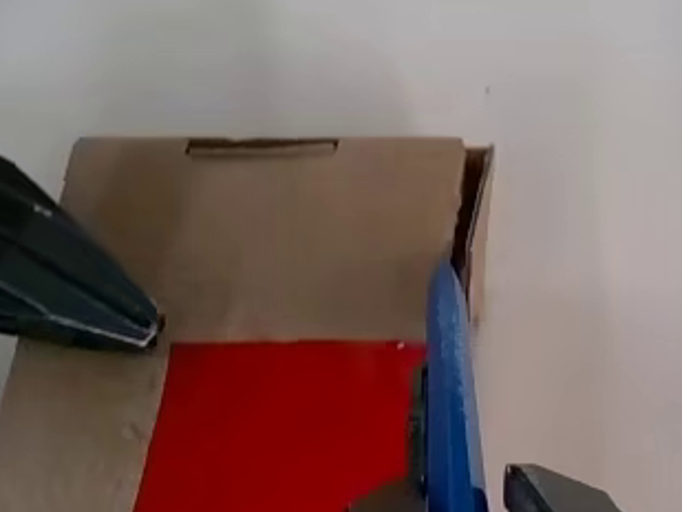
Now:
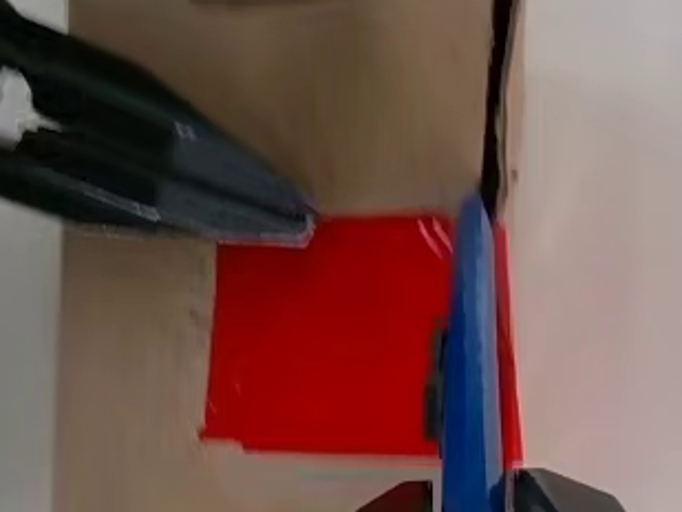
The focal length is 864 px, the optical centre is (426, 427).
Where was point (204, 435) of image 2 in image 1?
out of view
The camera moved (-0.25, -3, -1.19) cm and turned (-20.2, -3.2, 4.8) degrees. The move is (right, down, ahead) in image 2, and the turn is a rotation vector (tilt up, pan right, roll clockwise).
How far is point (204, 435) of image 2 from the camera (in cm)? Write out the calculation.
Match in image 1: out of view, so can't triangulate
Estimated depth ≈ 16.6 cm
